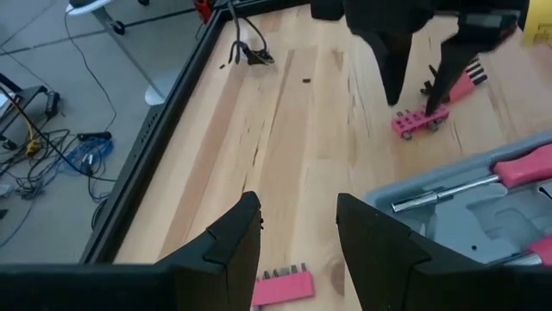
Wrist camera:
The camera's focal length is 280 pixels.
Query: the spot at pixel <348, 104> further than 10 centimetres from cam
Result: yep
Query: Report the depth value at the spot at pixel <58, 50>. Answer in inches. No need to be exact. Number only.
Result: 116
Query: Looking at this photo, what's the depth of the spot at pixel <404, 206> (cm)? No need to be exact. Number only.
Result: 21
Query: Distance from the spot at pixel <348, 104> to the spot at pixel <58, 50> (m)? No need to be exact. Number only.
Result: 3.75
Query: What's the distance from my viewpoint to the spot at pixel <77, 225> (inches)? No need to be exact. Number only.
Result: 56
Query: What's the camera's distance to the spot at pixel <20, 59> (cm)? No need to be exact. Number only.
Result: 306
